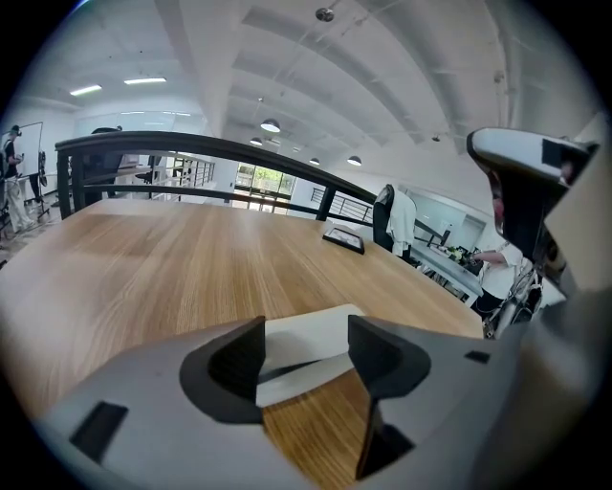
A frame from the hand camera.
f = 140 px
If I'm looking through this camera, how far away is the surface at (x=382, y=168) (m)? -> The depth is 4.602 m.
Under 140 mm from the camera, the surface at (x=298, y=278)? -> no
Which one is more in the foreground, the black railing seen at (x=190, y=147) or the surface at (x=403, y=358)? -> The closer one is the surface at (x=403, y=358).
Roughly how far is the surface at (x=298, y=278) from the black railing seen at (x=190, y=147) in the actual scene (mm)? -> 662 mm or so.
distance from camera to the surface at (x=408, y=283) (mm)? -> Its depth is about 355 mm.
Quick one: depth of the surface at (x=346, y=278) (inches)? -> Approximately 11.6 in.
